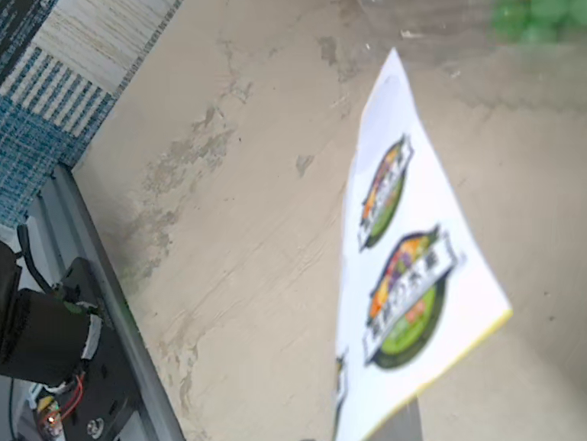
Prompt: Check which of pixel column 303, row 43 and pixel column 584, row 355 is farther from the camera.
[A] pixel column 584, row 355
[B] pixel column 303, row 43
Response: B

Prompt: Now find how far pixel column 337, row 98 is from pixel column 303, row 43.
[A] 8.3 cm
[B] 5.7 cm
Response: A

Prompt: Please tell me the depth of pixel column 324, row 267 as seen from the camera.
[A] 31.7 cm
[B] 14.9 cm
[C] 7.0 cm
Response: A

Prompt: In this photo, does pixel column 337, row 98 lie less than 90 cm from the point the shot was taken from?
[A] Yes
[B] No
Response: A

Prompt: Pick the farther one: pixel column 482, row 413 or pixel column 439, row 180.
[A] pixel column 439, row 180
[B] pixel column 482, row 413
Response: B

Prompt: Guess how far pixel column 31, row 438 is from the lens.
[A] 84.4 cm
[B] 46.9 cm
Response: B

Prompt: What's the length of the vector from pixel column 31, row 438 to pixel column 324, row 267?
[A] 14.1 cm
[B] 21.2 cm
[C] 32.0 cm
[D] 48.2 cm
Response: C

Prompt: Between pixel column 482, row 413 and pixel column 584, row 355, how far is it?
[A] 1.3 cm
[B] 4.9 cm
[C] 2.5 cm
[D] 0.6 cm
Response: B

